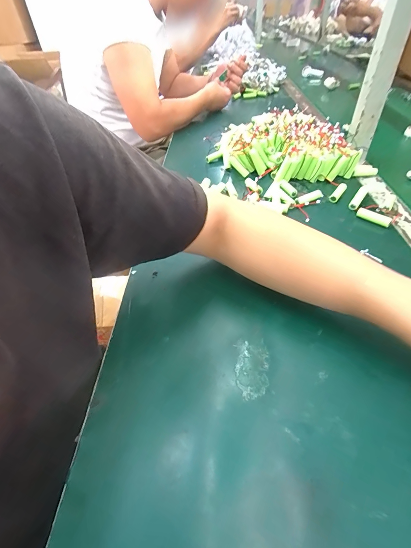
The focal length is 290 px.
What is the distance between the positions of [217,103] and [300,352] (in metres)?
0.873

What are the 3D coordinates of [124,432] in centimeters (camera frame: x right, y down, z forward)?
(-7.4, 14.5, 26.2)

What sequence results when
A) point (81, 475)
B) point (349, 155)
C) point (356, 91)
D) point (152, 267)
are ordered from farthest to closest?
point (356, 91), point (349, 155), point (152, 267), point (81, 475)

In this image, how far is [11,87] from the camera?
0.167 metres

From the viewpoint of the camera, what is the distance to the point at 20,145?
0.171 metres

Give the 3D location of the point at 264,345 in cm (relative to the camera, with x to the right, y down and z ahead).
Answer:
(6.3, 7.7, 30.9)

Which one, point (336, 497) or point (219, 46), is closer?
point (336, 497)

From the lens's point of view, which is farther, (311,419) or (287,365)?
(287,365)

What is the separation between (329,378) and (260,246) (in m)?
0.147

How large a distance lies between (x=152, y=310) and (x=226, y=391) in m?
0.139

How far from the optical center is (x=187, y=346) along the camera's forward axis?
1.033 ft

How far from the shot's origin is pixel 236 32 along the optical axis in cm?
168.4

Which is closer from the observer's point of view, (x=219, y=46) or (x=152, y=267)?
(x=152, y=267)

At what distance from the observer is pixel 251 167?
1.915ft

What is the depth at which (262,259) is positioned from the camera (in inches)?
12.12

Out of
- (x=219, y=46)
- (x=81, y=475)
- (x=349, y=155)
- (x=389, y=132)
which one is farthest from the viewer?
(x=219, y=46)

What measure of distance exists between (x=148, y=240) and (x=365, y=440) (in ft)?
0.841

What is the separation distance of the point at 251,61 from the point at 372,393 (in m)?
1.348

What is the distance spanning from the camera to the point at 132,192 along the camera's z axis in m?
0.235

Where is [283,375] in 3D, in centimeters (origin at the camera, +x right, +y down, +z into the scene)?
(7.8, 10.1, 28.5)

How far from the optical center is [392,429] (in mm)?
249

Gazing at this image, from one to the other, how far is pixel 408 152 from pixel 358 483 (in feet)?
2.721

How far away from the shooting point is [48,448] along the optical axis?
0.967ft
